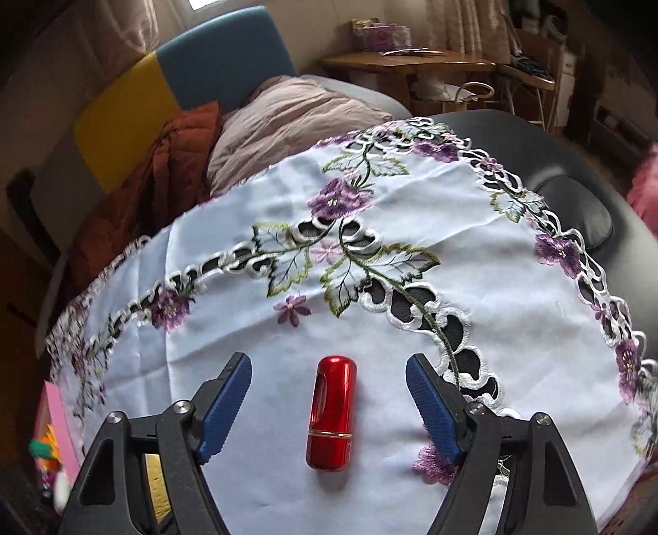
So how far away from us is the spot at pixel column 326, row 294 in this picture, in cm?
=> 19.5 cm.
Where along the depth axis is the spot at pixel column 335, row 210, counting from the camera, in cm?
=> 23.8 cm.
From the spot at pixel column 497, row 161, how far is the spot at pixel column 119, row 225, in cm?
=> 73.0 cm.
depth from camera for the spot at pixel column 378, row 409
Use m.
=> 0.145 m.
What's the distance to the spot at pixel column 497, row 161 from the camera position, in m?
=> 0.231 m.
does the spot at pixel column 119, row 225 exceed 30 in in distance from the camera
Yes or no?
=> No.
